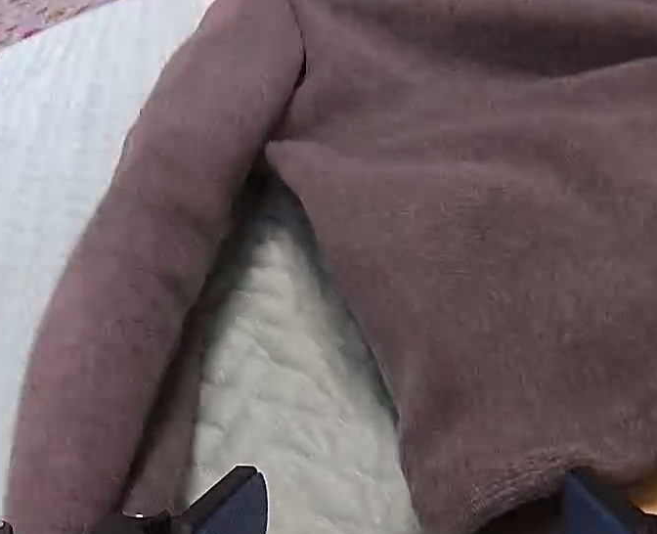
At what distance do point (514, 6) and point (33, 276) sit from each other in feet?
0.872

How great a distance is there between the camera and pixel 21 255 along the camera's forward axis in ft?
1.143

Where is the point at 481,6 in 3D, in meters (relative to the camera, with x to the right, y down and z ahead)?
(0.074, -0.131, 0.344)

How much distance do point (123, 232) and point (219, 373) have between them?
0.057m

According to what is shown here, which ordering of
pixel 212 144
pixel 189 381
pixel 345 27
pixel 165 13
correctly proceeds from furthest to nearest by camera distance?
pixel 165 13 > pixel 345 27 > pixel 212 144 > pixel 189 381

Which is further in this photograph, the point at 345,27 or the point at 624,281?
the point at 345,27

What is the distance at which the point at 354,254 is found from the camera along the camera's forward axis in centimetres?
22.6

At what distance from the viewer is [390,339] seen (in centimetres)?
19.9

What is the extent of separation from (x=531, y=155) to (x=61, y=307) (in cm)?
16.8

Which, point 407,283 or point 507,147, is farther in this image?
point 507,147

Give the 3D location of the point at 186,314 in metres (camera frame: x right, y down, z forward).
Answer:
(-0.052, 0.017, 0.262)

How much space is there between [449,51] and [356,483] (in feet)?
0.776

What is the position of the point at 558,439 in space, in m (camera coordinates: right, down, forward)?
(0.054, 0.041, 0.164)

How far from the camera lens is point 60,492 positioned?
0.178 m

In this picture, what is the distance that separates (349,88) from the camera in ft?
1.124

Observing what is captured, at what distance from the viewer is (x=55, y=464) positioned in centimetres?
18.3

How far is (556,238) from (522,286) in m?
0.023

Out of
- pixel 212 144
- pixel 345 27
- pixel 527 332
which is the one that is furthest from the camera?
pixel 345 27

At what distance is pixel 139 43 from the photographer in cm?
61.2

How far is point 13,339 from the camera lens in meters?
0.286

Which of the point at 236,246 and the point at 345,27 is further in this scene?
the point at 345,27

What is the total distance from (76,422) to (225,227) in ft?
0.340

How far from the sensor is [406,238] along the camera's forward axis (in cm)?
22.6
